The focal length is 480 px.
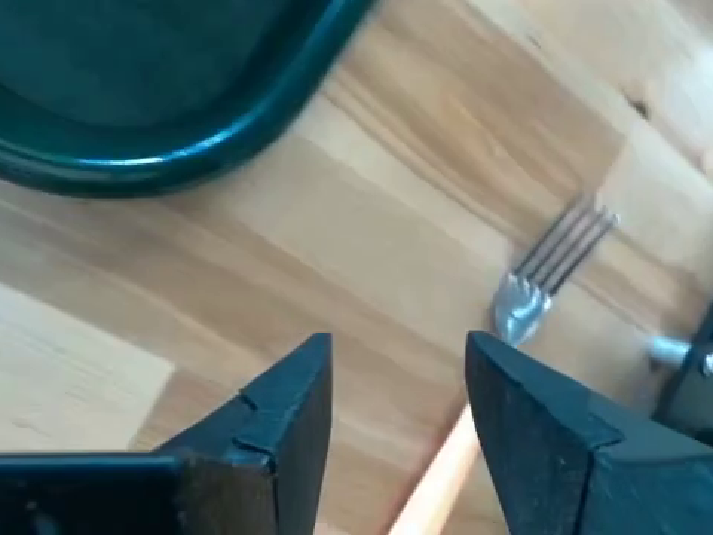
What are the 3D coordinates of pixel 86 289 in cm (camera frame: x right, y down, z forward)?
(-8.5, 0.7, 15.1)

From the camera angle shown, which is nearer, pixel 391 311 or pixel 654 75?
pixel 391 311

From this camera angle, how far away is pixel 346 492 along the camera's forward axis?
0.188 m

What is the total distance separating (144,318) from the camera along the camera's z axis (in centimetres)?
15.8

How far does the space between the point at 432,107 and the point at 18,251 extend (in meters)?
0.145

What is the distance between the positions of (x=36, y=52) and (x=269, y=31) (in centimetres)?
6.8

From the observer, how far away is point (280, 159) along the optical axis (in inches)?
6.48

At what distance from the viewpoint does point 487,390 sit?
9.0cm

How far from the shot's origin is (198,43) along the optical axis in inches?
5.93

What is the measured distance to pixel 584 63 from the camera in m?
0.195

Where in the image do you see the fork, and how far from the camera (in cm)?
(551,268), 20.3 cm

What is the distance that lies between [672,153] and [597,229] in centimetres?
5.1

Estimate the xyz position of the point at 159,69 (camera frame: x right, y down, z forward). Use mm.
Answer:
(-61, -61, 148)

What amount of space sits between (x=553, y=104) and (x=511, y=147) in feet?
0.084

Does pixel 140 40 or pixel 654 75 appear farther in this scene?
pixel 654 75

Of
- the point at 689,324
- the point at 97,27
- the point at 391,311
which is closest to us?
the point at 97,27

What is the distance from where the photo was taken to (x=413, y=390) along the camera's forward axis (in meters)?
0.191

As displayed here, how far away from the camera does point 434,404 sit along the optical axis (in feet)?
0.638
